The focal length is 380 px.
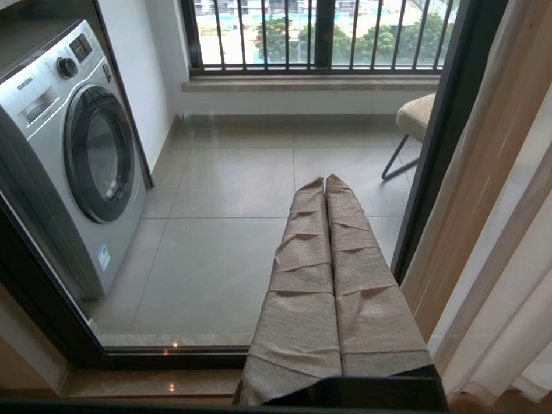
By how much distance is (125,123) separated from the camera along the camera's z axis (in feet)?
4.17

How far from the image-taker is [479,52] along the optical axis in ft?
1.58

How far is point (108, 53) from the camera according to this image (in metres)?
1.19

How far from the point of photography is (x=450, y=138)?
0.56m

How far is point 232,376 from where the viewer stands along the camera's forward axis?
3.615 ft

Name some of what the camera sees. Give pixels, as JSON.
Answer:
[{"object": "stone sill", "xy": [151, 381]}]
